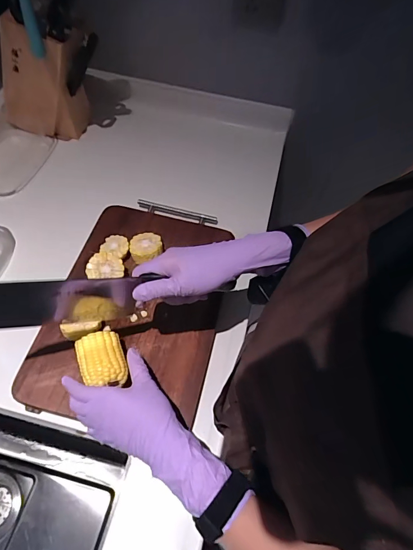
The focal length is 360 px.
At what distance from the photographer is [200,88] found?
2.621ft

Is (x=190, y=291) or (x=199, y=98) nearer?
(x=190, y=291)

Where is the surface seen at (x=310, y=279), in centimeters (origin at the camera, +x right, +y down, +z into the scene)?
(8.4, 0.3, 28.9)

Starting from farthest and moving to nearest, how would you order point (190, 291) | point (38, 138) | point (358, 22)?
1. point (38, 138)
2. point (358, 22)
3. point (190, 291)

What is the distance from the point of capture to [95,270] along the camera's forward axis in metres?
0.525

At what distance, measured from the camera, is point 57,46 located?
1.921 ft

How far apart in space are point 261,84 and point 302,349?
69.3 centimetres

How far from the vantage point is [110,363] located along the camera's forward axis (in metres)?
0.443

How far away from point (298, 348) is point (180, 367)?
27.6cm

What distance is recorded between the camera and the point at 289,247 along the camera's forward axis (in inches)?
16.27

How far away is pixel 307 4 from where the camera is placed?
0.644 meters

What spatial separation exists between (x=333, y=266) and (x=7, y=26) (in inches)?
26.41

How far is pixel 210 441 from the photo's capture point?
0.478 meters

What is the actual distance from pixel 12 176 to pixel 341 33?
69.3 centimetres

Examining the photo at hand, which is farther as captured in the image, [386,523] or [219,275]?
[219,275]

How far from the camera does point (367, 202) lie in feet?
0.845

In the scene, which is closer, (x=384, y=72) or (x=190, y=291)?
(x=190, y=291)

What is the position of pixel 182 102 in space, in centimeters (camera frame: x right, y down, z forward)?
(-5.5, -39.6, 82.3)

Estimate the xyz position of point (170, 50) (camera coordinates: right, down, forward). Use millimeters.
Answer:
(-74, -459, 731)

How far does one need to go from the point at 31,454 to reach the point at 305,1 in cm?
95.2

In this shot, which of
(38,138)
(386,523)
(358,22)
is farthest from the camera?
(38,138)

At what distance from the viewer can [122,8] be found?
2.003 feet

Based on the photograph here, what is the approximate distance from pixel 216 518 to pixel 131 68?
82.1cm
